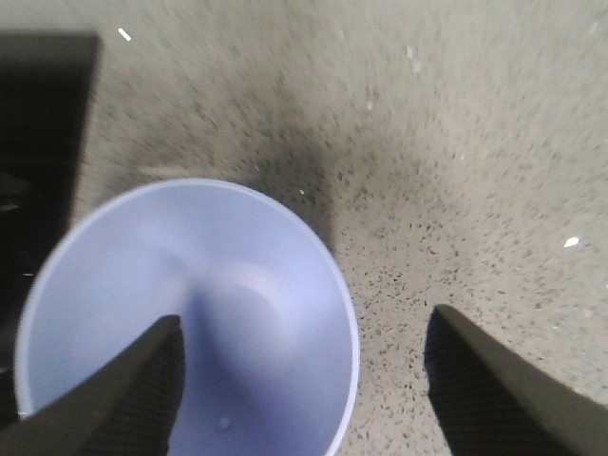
Question: Roughly how much farther back than pixel 121,242 is pixel 172,134?
(A) 6.8 centimeters
(B) 1.4 centimeters
(C) 3.1 centimeters
Answer: A

Question: Find out if pixel 47,165 is farther than 61 centimeters from the camera
(A) No
(B) Yes
Answer: A

Question: how far is it pixel 445,258 to pixel 47,165
(A) 25.3 centimeters
(B) 13.2 centimeters
(C) 6.8 centimeters
(D) 3.6 centimeters
Answer: A

